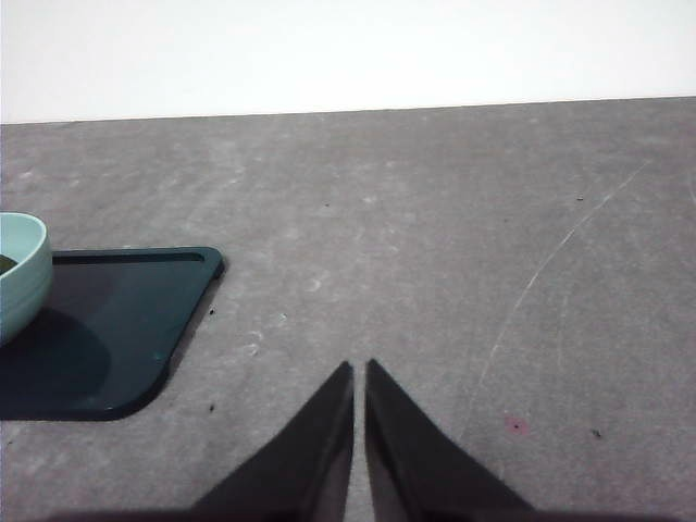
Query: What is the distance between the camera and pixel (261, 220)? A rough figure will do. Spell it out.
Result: Four hundred thirty-nine millimetres
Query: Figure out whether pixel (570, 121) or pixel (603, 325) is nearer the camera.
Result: Pixel (603, 325)
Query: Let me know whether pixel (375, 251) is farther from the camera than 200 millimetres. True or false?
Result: True
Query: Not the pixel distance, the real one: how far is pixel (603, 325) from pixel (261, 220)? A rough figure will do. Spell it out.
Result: Two hundred eighty-four millimetres
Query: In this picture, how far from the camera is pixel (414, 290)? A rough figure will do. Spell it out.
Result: Three hundred thirty-seven millimetres
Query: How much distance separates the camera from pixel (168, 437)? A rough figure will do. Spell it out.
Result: Two hundred fifty millimetres
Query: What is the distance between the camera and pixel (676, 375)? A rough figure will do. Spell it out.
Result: Two hundred sixty millimetres
